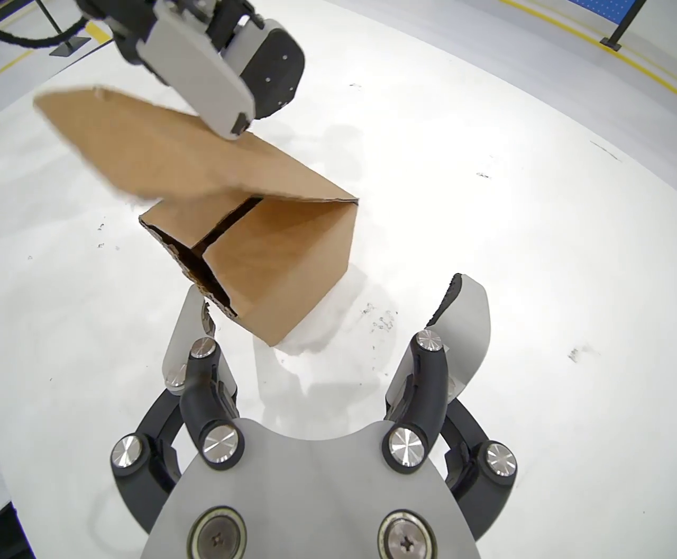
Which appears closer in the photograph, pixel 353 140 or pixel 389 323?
pixel 389 323

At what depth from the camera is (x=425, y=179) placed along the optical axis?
0.741 ft

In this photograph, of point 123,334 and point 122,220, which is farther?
point 122,220

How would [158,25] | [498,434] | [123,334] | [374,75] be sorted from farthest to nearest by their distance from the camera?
1. [374,75]
2. [123,334]
3. [498,434]
4. [158,25]

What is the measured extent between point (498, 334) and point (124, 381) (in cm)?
26.2

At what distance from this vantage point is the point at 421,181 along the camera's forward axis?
0.23 meters

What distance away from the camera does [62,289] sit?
0.21 meters

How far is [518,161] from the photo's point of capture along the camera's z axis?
22.8 cm

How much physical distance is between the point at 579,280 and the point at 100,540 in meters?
0.37

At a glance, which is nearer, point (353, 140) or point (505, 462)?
point (505, 462)

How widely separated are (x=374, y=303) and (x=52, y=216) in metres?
0.32

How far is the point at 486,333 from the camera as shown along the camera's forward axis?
0.260 feet

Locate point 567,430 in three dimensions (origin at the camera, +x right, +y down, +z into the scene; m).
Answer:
(0.155, 0.096, 0.146)

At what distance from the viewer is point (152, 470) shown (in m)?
0.07

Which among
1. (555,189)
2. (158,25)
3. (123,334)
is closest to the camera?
(158,25)

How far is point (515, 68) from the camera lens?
133.1cm

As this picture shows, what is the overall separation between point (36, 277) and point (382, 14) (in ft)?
7.79

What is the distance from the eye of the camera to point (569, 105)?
3.947ft

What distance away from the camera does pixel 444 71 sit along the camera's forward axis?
283 millimetres

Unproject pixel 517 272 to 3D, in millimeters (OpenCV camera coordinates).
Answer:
(149, -3, 188)

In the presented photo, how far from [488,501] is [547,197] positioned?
10.00 inches

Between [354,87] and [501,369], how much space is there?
31.1cm

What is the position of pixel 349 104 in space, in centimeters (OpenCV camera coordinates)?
(2.9, -18.7, 27.0)
